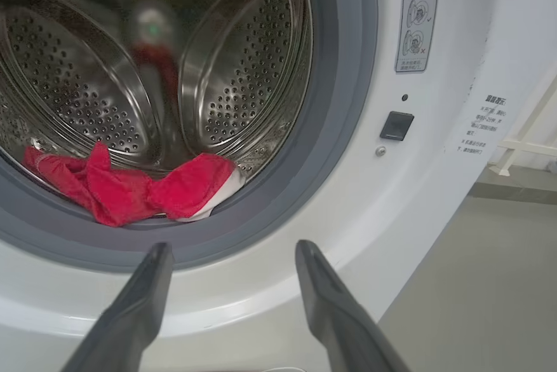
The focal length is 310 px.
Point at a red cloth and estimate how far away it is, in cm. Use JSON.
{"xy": [119, 193], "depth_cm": 30.3}
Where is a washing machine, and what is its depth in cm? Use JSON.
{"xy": [383, 68], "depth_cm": 21.3}
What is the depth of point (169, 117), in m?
0.528
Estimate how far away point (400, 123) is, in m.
0.238
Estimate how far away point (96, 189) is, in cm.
29.5
